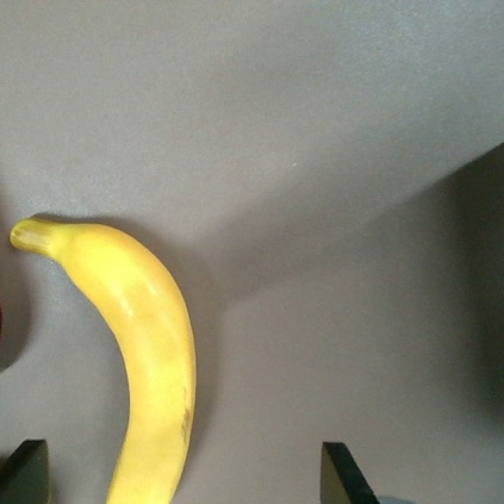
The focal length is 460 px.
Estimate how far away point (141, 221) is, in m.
0.24
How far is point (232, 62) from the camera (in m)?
0.22
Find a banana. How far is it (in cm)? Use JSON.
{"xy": [136, 297], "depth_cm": 21.6}
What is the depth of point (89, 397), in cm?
26.9
